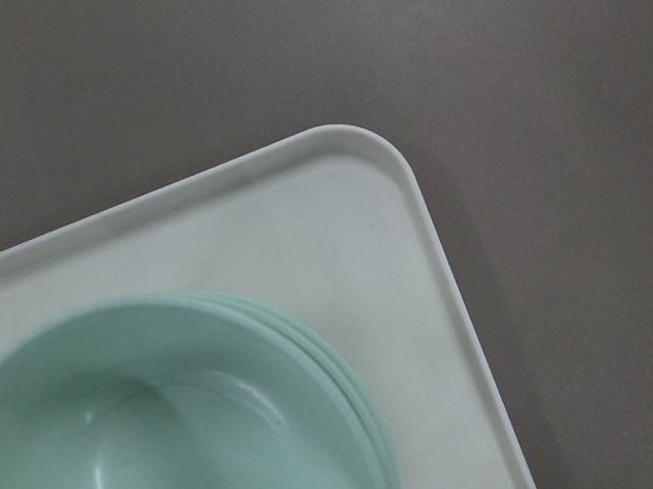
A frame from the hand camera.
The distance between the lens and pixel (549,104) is 23cm.
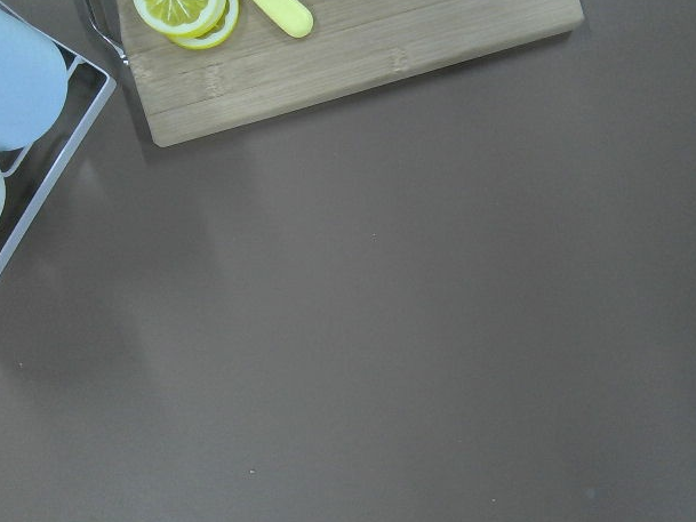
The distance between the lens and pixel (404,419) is 41cm.
